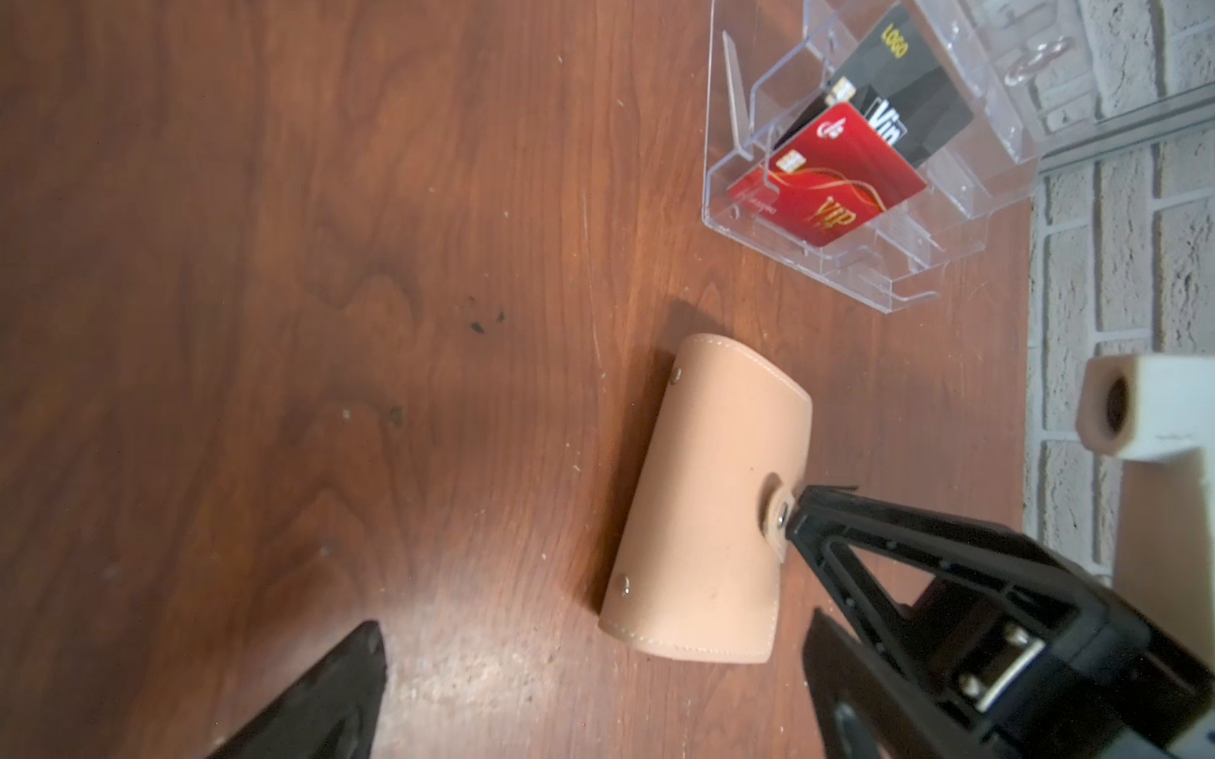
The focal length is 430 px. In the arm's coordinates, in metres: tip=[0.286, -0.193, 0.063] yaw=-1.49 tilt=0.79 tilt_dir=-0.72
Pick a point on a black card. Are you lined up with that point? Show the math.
Black card: at (914, 99)
Where the gripper would land, going straight down: (501, 564)
Gap right in the picture ≈ 0.146 m
Gap up in the picture ≈ 0.166 m
Picture right, in the arm's axes = (cos(yaw), sin(yaw)) = (cos(-1.49), sin(-1.49)) = (0.081, -0.997)
Picture up, in the arm's axes = (-sin(yaw), cos(yaw)) = (0.997, 0.081)
Move = gap right · picture right + gap up · picture up = 0.146 · (0.081, -0.997) + 0.166 · (0.997, 0.081) = (0.177, -0.132) m
Goal = tip + move = (0.286, -0.193) + (0.177, -0.132) = (0.463, -0.325) m
Length of the move = √(0.177² + (-0.132)²) = 0.221 m
Lined up (within 0.02 m)? 0.221 ≥ 0.02, so no
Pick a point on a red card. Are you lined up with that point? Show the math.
Red card: at (836, 178)
Where the gripper would land, going straight down: (501, 564)
Gap right in the picture ≈ 0.138 m
Gap up in the picture ≈ 0.143 m
Picture right, in the arm's axes = (cos(yaw), sin(yaw)) = (cos(-1.49), sin(-1.49)) = (0.081, -0.997)
Picture up, in the arm's axes = (-sin(yaw), cos(yaw)) = (0.997, 0.081)
Move = gap right · picture right + gap up · picture up = 0.138 · (0.081, -0.997) + 0.143 · (0.997, 0.081) = (0.154, -0.126) m
Goal = tip + move = (0.286, -0.193) + (0.154, -0.126) = (0.440, -0.319) m
Length of the move = √(0.154² + (-0.126)²) = 0.199 m
Lined up (within 0.02 m)? 0.199 ≥ 0.02, so no
